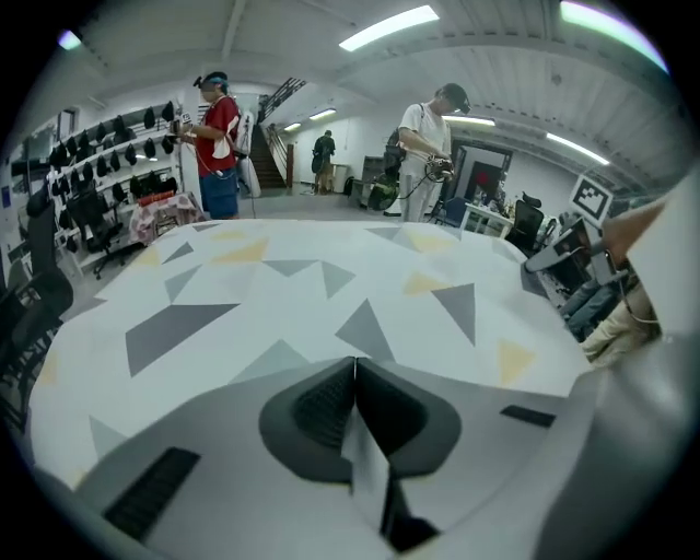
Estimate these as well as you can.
Please determine whether pixel x=219, y=165 is closer to the camera than pixel x=234, y=182. Return a boolean. True
Please determine whether pixel x=222, y=182 is closer to the camera than pixel x=234, y=203. Return a boolean. True
depth of pixel x=242, y=149
Use a full sentence. Pixel x=242, y=149 appears at a camera distance of 104.6 centimetres.
Tell me the distance from the viewpoint to pixel x=237, y=144. Use a full sentence. The camera is separated from pixel x=237, y=144 by 98.4 centimetres.
the depth at pixel x=233, y=189? Use a full sentence. From the lens, pixel x=233, y=189 is about 111.7 centimetres away.
